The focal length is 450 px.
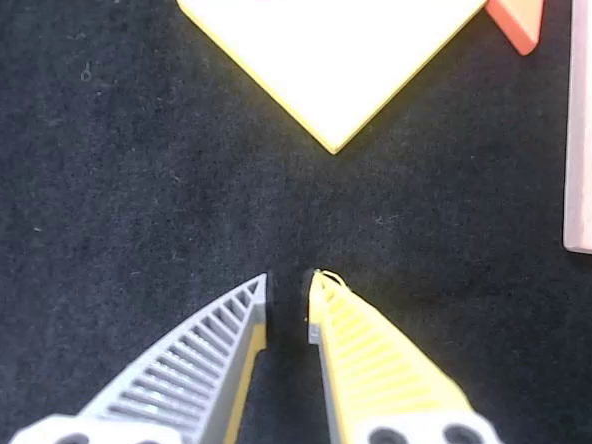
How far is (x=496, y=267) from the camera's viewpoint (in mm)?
139

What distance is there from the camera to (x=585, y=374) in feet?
0.443

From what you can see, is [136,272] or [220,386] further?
[136,272]

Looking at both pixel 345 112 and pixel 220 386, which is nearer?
pixel 220 386

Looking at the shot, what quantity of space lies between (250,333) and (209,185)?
51 millimetres

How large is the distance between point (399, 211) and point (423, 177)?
13mm

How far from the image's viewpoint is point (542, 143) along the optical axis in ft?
0.465

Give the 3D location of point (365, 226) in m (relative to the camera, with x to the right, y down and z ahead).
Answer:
(0.021, 0.001, 0.141)

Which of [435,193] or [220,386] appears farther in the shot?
[435,193]

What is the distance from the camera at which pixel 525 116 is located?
0.467 ft

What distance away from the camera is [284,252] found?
0.458ft

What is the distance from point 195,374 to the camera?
0.300 ft

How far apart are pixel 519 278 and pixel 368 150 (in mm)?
60

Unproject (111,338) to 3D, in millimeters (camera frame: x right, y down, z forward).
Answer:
(-56, 35, 137)

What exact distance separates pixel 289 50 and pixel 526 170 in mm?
81

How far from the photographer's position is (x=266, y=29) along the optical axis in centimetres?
13.8

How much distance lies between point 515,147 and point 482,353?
0.063m

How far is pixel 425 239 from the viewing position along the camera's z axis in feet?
0.459

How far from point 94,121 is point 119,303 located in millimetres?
57

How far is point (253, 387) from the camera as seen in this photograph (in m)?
0.137

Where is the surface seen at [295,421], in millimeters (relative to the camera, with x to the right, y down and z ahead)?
(0, 59, 136)
